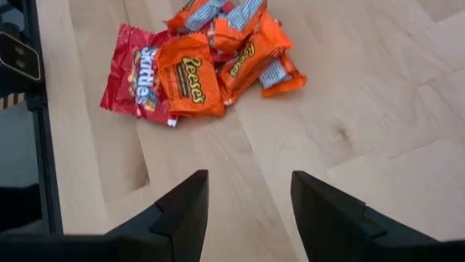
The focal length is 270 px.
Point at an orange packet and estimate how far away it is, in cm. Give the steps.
Position in the image: (281, 79)
Endpoints: (262, 95), (295, 67)
Size in pixels = sqrt((295 - 262)**2 + (95 - 67)**2) = 43 px
Physical size ~ 3.7 cm
Depth = focal length * physical size / size in pixels = 270 * 3.7 / 43 = 23.2 cm
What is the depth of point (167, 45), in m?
0.240
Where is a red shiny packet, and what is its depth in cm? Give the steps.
Position in the image: (134, 96)
Endpoints: (137, 117), (158, 33)
Size in pixels = sqrt((158 - 137)**2 + (117 - 33)**2) = 87 px
Physical size ~ 8.6 cm
Depth = focal length * physical size / size in pixels = 270 * 8.6 / 87 = 26.7 cm
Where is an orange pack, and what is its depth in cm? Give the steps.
Position in the image: (186, 70)
Endpoints: (177, 38), (197, 115)
Size in pixels = sqrt((197 - 177)**2 + (115 - 38)**2) = 80 px
Physical size ~ 7.1 cm
Depth = focal length * physical size / size in pixels = 270 * 7.1 / 80 = 24.0 cm
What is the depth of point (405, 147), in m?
0.211
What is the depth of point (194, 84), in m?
0.245
